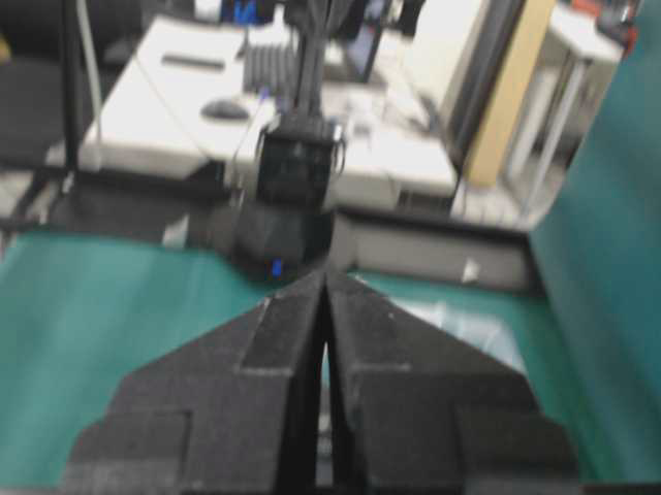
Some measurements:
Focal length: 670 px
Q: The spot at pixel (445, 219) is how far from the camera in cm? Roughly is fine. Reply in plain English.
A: Around 84 cm.
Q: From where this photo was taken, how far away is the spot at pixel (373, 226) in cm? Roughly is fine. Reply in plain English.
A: That's 82 cm.
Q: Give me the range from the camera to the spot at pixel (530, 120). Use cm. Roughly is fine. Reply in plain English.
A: 260 cm or so.
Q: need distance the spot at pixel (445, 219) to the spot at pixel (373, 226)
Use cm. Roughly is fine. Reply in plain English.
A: 10 cm or so.
